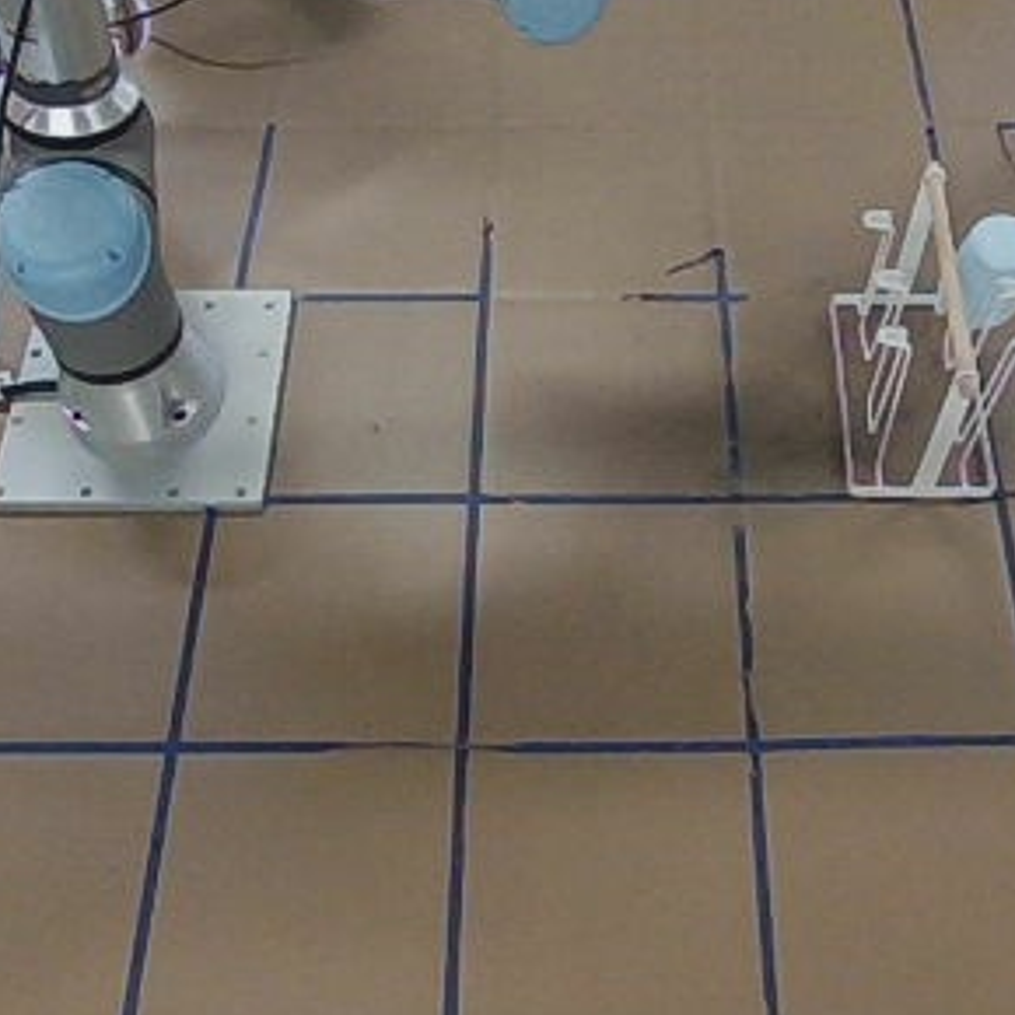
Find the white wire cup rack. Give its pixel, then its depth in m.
(915, 414), 1.210 m
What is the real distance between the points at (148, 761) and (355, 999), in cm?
26.6
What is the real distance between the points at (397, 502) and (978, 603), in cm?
52.6
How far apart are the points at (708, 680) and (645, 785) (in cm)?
10.7
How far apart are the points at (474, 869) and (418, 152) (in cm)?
79.2
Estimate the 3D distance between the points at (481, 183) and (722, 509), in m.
0.47
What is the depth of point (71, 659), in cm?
110.3
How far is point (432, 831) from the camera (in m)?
1.03
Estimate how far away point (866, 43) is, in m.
1.48
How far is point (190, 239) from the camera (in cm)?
134.1
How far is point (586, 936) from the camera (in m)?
0.99
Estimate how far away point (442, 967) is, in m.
0.98
